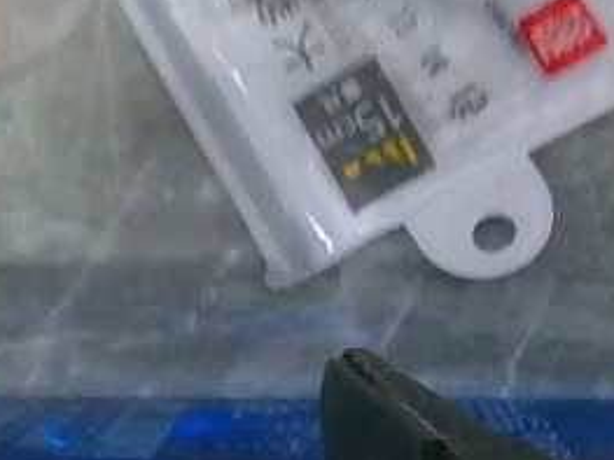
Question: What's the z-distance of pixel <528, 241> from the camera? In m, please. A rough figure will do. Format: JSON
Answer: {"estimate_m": 0.20}

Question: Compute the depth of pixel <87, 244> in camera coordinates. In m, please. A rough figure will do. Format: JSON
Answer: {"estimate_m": 0.21}

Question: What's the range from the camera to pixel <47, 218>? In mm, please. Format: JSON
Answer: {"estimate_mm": 212}

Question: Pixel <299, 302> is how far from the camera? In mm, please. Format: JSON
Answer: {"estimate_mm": 211}

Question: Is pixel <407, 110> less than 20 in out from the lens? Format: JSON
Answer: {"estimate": true}

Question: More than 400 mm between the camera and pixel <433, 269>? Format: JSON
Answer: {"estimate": false}

